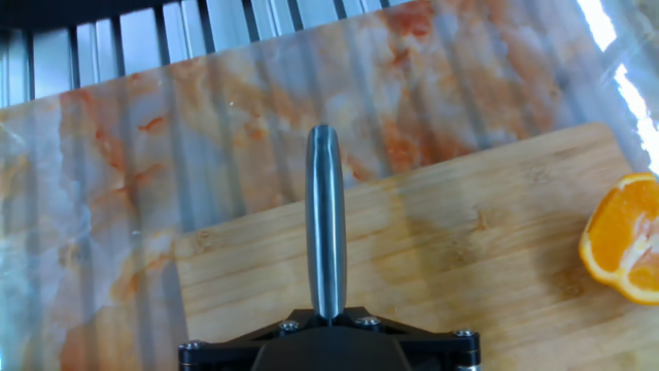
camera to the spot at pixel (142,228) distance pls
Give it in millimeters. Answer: 362 millimeters.
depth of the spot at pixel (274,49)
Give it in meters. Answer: 0.407 meters.
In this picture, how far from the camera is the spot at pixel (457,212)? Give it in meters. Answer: 0.335 meters.
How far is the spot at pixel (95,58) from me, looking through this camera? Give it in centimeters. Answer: 41.5 centimeters.
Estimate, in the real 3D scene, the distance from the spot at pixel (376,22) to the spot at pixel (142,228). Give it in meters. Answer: 0.261 meters.
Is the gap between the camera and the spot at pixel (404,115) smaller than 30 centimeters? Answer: No.
